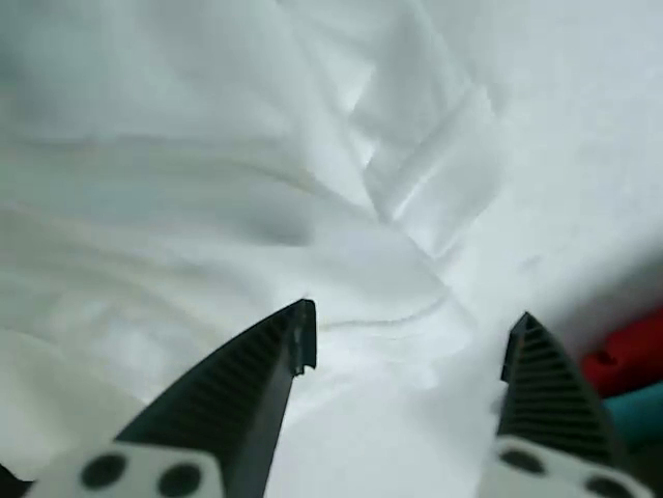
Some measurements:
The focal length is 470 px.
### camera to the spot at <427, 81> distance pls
5.5 inches.

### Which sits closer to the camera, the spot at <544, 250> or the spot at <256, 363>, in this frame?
The spot at <256, 363>.

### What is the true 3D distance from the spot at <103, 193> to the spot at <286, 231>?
2.6 inches.

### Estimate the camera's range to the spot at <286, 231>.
6.7 inches.

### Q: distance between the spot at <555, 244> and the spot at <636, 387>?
2.3 inches.

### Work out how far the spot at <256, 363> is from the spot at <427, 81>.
3.7 inches.

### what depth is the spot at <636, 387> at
6.5 inches.

